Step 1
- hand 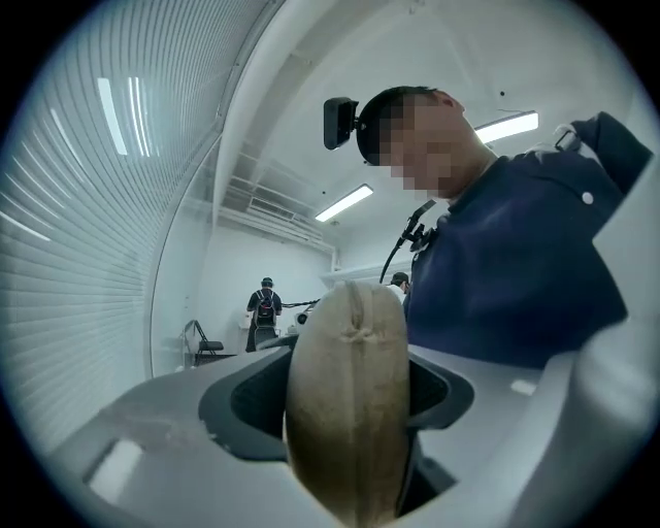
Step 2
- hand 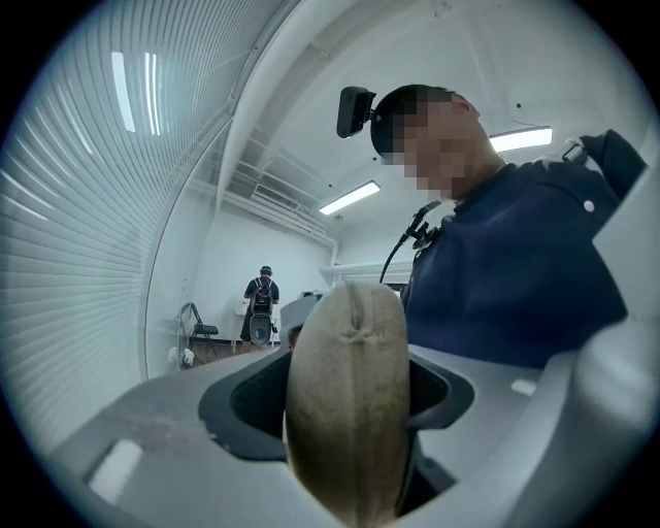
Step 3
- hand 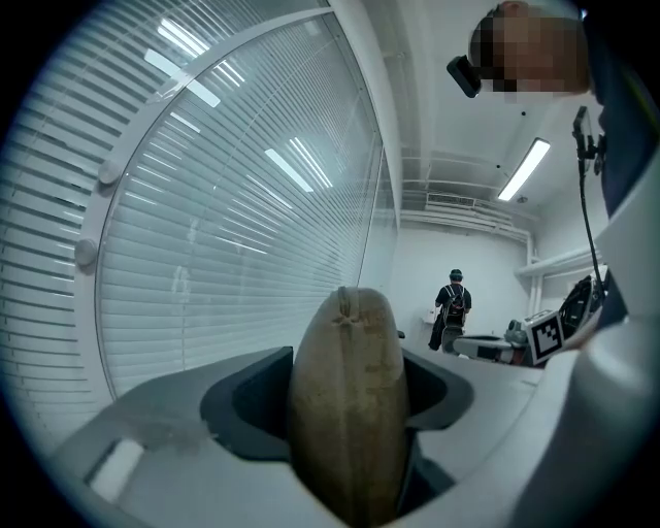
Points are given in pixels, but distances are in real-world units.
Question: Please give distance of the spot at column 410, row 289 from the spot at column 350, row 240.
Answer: 2.55 m.

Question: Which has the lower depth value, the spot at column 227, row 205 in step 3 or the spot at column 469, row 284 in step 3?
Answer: The spot at column 227, row 205 in step 3.

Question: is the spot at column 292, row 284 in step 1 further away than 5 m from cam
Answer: Nope.

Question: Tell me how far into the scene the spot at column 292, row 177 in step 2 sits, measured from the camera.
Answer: 2.74 m.

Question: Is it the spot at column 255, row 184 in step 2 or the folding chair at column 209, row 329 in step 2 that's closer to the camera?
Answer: The folding chair at column 209, row 329 in step 2.

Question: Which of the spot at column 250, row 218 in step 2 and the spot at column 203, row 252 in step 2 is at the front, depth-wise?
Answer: The spot at column 203, row 252 in step 2.

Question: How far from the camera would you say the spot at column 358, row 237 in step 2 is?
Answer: 3.85 m.

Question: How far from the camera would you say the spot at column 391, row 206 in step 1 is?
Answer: 3.18 m.

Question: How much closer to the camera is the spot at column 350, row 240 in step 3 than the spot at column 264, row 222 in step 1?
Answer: 1.95 m.

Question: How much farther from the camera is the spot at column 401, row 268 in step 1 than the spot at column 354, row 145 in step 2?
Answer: 0.89 m.

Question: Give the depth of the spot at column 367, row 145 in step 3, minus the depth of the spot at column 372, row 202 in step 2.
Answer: -2.32 m.

